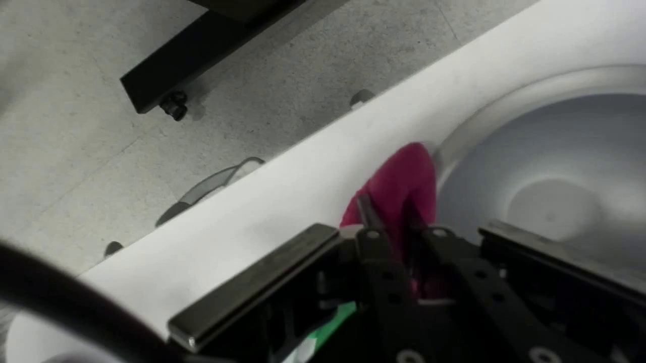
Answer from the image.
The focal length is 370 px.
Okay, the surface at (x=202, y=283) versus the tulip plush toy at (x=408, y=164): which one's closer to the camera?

the tulip plush toy at (x=408, y=164)

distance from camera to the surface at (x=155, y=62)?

0.629m

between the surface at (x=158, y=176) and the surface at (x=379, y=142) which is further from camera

the surface at (x=158, y=176)

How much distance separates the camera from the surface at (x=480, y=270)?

0.100m

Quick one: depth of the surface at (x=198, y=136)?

0.748m

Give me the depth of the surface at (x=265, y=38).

0.672m

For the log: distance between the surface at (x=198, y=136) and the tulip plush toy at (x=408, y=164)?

0.657m

